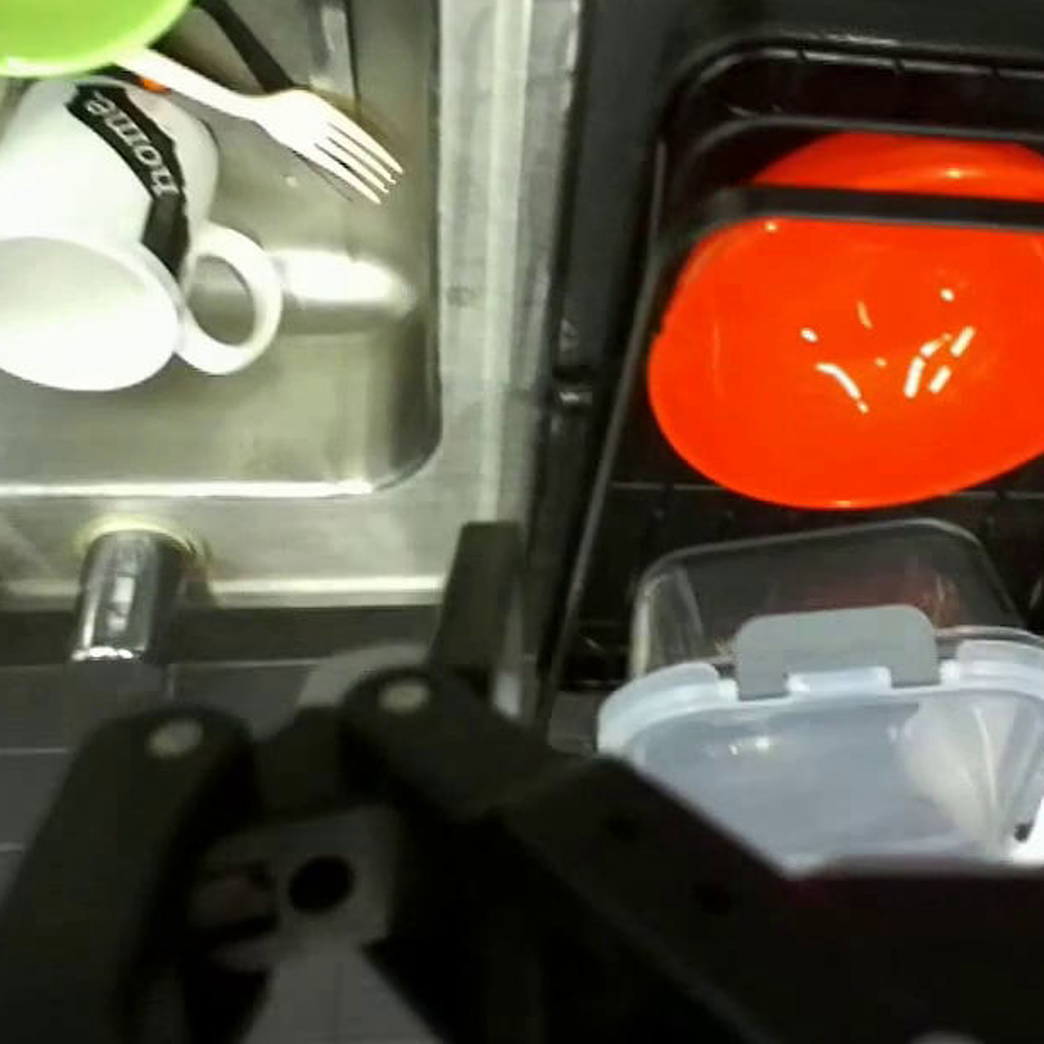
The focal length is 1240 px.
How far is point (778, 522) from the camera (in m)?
0.437
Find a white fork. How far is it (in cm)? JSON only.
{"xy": [289, 112], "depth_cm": 52.3}
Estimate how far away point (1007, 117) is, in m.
0.345
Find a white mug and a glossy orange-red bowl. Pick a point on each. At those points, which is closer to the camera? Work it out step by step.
White mug: at (85, 243), depth ~ 45.0 cm
Glossy orange-red bowl: at (885, 359), depth ~ 38.4 cm
Comparison: 38.4 < 45.0
Answer: glossy orange-red bowl
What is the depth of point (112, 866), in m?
0.090
